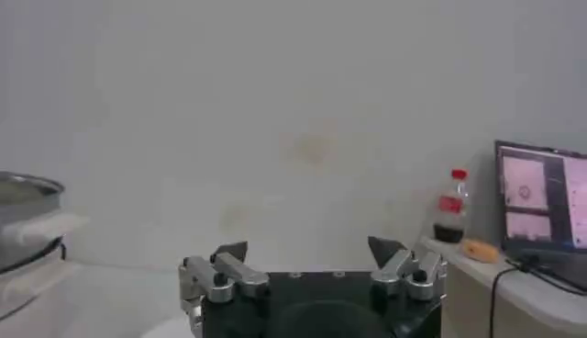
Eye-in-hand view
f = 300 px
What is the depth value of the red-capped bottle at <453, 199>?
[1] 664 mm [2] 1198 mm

1

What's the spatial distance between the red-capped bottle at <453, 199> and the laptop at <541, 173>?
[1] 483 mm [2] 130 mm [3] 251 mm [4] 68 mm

3

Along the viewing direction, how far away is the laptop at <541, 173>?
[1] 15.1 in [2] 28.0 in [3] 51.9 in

2

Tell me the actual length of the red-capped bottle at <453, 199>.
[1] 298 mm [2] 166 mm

2

